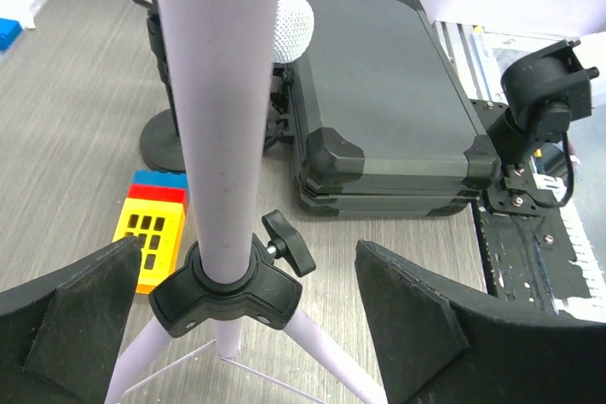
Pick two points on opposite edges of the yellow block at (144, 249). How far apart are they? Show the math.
Real size ≈ 9.8 cm
Endpoints: (137, 292), (154, 201)
Size in pixels = √((154 − 137)² + (292 − 201)²) = 93 px
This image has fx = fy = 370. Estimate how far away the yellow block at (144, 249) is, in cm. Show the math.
Depth = focal length × real size / size in pixels = 370 × 9.8 / 93 = 39.0 cm
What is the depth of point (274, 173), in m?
0.479
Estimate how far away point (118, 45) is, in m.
0.599
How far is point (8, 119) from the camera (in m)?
0.504
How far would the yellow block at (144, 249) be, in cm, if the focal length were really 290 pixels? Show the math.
Depth = focal length × real size / size in pixels = 290 × 9.8 / 93 = 30.6 cm
